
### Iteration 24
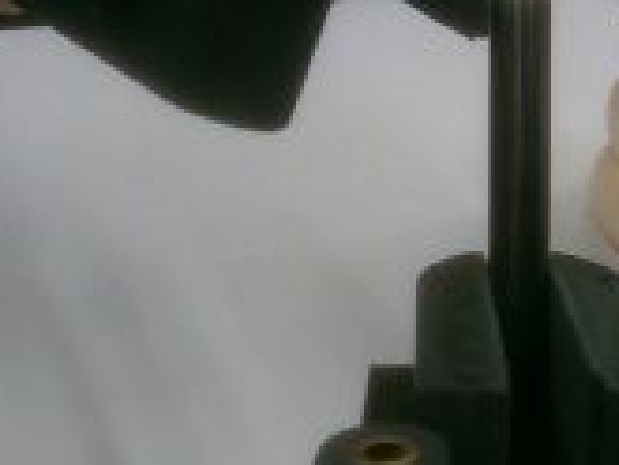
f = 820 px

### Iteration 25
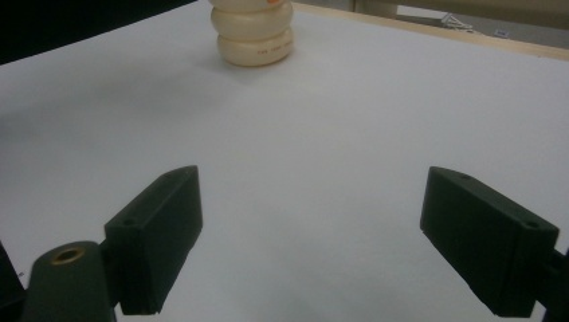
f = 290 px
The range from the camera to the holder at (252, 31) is 337 millimetres.
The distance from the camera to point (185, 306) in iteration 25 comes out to 166 millimetres.
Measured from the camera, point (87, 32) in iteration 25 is 574 millimetres away.
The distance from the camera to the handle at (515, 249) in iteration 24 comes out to 84 millimetres.
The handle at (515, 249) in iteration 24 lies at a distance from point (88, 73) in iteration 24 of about 374 millimetres.
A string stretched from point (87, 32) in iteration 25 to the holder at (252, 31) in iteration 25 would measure 438 millimetres.
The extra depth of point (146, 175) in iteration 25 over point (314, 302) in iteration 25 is 82 millimetres.
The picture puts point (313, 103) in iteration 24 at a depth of 410 millimetres.
